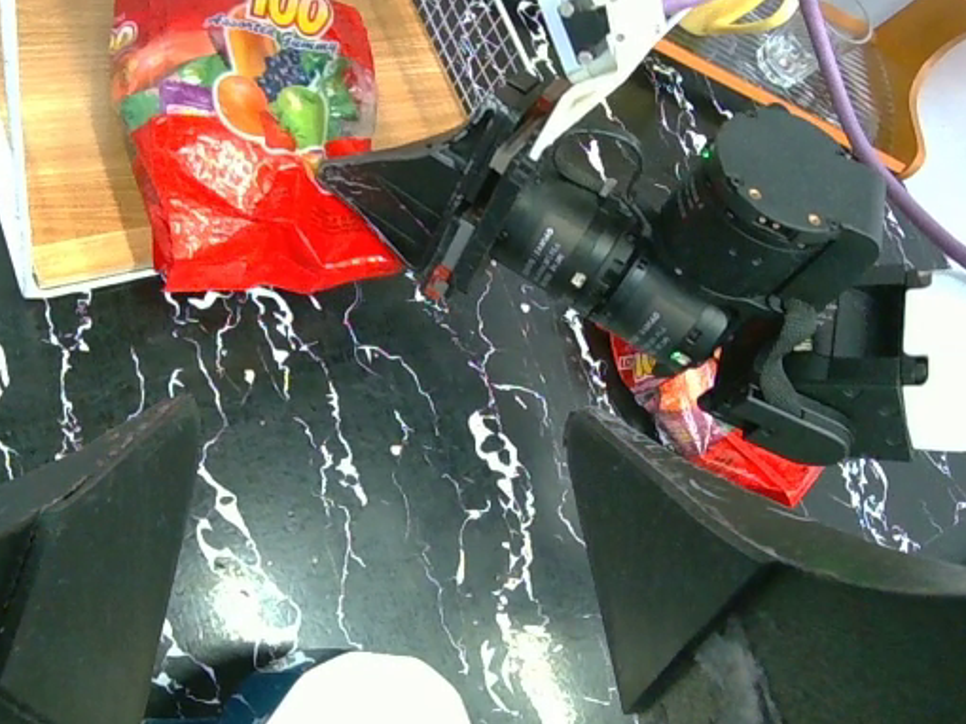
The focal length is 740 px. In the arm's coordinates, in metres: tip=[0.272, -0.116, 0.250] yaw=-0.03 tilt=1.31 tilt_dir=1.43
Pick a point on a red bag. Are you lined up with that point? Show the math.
Red bag: pixel (245, 82)
Where the gripper would land if lowered vertically: (196, 549)
Gap right in the picture: about -0.013 m, ignoring height (the point only appears right of the landing spot because of the viewpoint)
Gap up in the picture: about 0.216 m
Picture right, in the arm's axes = (cos(yaw), sin(yaw)) = (cos(-0.03), sin(-0.03)) = (1.000, -0.030)
Picture up, in the arm's axes = (-sin(yaw), cos(yaw)) = (0.030, 1.000)
Move = gap right * picture right + gap up * picture up = -0.013 * (1.000, -0.030) + 0.216 * (0.030, 1.000) = (-0.007, 0.216) m
Target = tip + move = (0.272, -0.116) + (-0.007, 0.216) = (0.265, 0.100) m
Distance to move = sqrt((-0.007)^2 + 0.216^2) = 0.216 m
Lined up (within 0.02 m)? 0.216 >= 0.02, so no
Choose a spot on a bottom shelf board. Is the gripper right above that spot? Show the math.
Bottom shelf board: pixel (84, 201)
Where the gripper would land if lowered vertically: (196, 549)
Gap right in the picture: about -0.079 m
Gap up in the picture: about 0.165 m
Picture right, in the arm's axes = (cos(yaw), sin(yaw)) = (cos(-0.03), sin(-0.03)) = (1.000, -0.030)
Picture up, in the arm's axes = (-sin(yaw), cos(yaw)) = (0.030, 1.000)
Move = gap right * picture right + gap up * picture up = -0.079 * (1.000, -0.030) + 0.165 * (0.030, 1.000) = (-0.074, 0.167) m
Target = tip + move = (0.272, -0.116) + (-0.074, 0.167) = (0.198, 0.051) m
Distance to move = sqrt((-0.074)^2 + 0.167^2) = 0.183 m
Lined up (within 0.02 m)? 0.183 >= 0.02, so no
